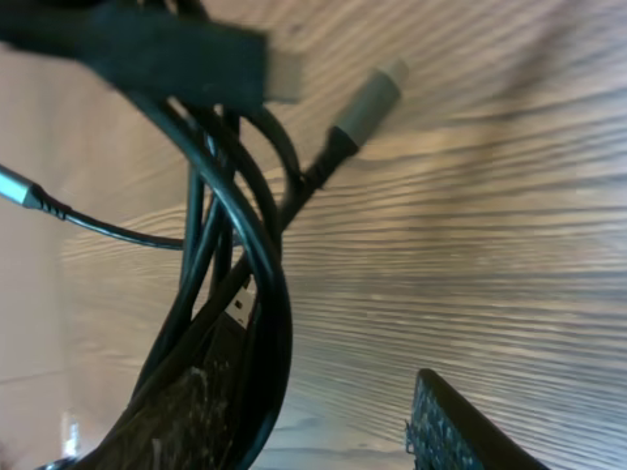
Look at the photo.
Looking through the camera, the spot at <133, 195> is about 0.481 meters away.
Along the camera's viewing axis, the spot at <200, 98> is 0.084 meters out.
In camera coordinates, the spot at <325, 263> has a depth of 0.259 meters.
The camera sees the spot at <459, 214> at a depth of 0.193 meters.
